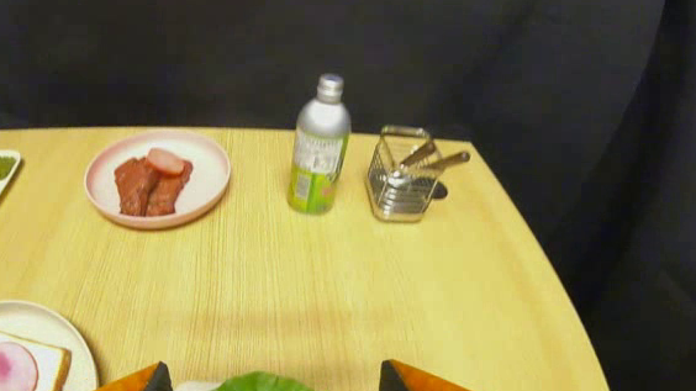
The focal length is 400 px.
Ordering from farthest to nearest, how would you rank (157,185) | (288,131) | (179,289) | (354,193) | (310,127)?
(288,131) > (354,193) > (157,185) > (310,127) > (179,289)

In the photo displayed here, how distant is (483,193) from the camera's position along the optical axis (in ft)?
2.19

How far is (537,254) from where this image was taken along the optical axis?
550 mm

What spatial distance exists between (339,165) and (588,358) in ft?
1.37

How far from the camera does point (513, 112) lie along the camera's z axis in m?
0.75

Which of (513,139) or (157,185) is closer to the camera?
(157,185)

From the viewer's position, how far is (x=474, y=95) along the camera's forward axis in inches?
28.80

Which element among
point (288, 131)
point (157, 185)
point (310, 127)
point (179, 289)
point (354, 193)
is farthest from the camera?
point (288, 131)

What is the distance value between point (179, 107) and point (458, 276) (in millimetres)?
581

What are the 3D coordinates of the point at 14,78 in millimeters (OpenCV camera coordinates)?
(-684, -300, 604)

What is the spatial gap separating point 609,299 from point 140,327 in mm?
876

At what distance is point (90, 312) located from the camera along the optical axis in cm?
33.9

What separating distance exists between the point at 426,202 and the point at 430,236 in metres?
0.05

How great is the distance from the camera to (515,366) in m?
0.38

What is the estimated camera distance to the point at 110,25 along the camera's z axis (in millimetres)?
562

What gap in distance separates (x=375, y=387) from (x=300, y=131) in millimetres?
320

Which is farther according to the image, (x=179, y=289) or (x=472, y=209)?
(x=472, y=209)

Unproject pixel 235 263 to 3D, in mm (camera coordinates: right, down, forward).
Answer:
(-127, 89, 440)

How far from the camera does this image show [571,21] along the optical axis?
623mm

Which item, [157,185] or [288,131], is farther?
[288,131]

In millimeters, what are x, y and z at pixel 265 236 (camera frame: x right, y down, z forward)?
(-99, 57, 484)

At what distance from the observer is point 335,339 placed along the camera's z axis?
1.250 ft

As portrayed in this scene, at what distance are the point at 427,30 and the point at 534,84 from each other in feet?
0.83
